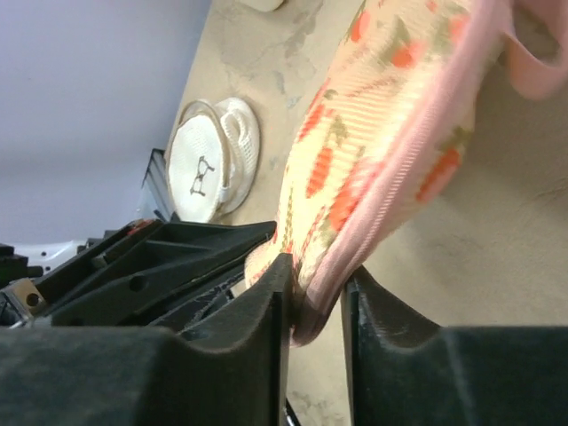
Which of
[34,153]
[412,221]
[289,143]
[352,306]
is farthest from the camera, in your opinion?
[34,153]

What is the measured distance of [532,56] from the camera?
0.695ft

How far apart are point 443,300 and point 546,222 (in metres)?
0.088

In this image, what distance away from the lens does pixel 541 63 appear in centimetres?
20.9

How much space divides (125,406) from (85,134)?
781 millimetres

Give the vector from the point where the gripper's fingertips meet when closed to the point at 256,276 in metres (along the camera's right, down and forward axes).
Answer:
(-0.026, 0.015, 0.051)

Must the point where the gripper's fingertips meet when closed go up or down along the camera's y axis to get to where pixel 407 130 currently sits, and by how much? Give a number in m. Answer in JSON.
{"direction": "up", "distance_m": 0.044}

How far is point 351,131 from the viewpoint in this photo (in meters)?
0.140

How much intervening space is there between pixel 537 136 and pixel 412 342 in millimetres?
218

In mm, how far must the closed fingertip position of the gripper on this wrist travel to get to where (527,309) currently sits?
157

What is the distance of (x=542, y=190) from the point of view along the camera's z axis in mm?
216

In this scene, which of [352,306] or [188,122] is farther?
[188,122]

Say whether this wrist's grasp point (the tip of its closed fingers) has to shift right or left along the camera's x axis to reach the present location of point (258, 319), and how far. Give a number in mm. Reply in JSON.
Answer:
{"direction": "left", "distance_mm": 18}

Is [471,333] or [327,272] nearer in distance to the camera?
[471,333]

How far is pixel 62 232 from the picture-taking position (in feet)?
2.665

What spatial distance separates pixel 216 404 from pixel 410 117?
0.101 meters

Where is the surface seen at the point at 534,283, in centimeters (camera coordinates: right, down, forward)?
(15.1, 4.3, 21.6)

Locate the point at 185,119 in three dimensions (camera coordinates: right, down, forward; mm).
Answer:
(-137, -132, 557)

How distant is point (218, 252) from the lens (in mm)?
220

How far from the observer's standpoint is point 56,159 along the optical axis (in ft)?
2.366

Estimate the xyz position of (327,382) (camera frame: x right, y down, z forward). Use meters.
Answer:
(0.042, 0.158, 0.353)

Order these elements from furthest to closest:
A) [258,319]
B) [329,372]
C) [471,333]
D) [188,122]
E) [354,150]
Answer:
[188,122] → [329,372] → [354,150] → [258,319] → [471,333]

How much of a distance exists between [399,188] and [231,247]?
126mm

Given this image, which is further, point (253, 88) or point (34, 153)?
point (34, 153)

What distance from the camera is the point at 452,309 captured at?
0.258m

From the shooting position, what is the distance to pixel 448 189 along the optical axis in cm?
26.8
